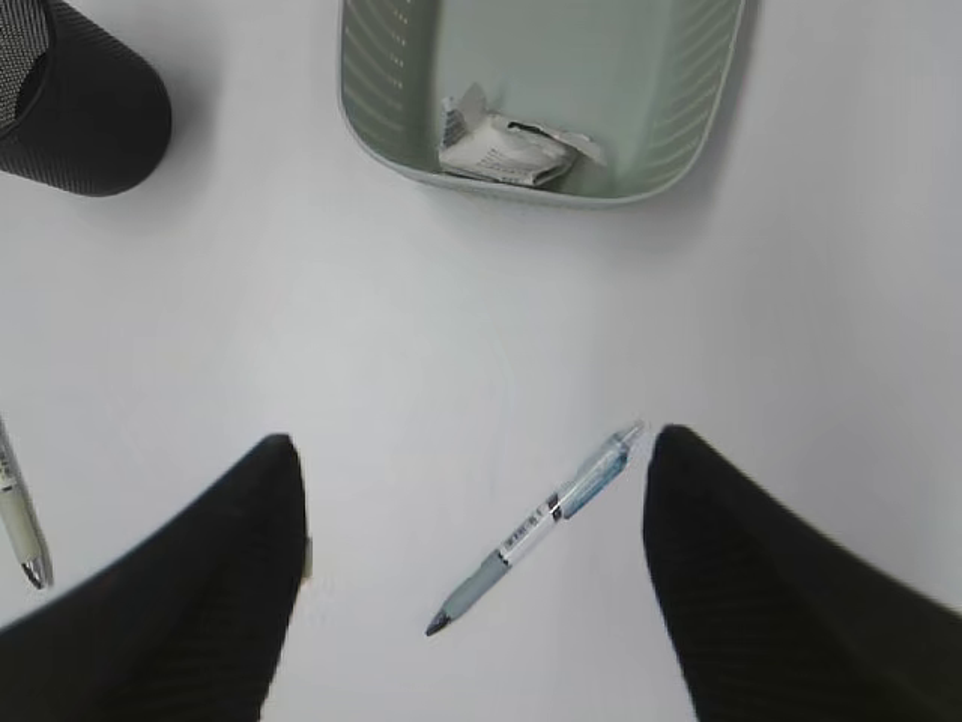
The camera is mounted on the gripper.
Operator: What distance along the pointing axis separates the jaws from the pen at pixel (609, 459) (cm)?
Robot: 20.3 cm.
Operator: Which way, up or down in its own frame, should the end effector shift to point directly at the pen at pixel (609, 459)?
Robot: Down.
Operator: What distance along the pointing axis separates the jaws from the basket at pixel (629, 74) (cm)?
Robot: 28.2 cm.
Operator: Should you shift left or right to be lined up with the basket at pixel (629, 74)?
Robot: Right.
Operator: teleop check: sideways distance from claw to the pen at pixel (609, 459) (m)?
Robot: Right 0.069 m.
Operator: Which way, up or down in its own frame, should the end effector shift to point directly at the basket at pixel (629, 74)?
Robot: Up.
